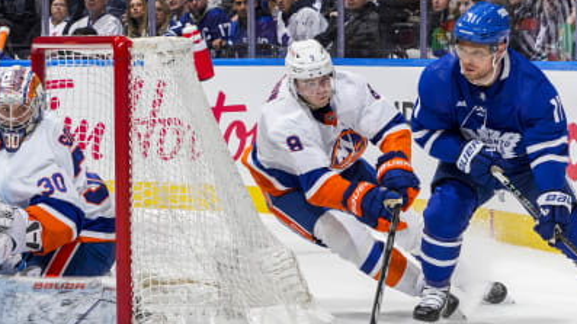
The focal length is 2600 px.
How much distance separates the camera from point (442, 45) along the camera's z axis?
42.4 ft

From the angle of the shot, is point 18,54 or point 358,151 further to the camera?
point 18,54

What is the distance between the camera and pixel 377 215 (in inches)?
301

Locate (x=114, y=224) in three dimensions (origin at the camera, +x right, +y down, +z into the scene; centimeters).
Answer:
(-53, 19, 789)

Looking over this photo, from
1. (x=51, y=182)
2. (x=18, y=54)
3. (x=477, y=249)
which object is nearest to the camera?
(x=51, y=182)

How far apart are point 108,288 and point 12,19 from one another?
823 cm

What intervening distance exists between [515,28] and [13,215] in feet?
17.5

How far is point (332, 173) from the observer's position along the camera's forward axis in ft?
25.4

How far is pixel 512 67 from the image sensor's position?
749 centimetres

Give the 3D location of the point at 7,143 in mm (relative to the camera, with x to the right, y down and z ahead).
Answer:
(-792, -53, 7362)

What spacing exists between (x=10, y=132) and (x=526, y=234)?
4.33m

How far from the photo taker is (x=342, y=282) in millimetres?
9767

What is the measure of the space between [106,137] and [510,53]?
1.88 m

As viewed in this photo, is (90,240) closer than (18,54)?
Yes

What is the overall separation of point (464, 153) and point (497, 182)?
0.34 m

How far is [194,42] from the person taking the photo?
26.3 ft

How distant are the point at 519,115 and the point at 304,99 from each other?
0.81 m

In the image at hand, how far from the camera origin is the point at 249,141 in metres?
13.9

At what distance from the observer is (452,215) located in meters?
7.60

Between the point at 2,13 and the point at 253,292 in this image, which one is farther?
the point at 2,13

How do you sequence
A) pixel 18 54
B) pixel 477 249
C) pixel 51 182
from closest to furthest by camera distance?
pixel 51 182, pixel 477 249, pixel 18 54

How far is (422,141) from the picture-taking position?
305 inches

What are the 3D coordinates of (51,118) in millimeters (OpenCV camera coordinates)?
(-685, -126, 7537)
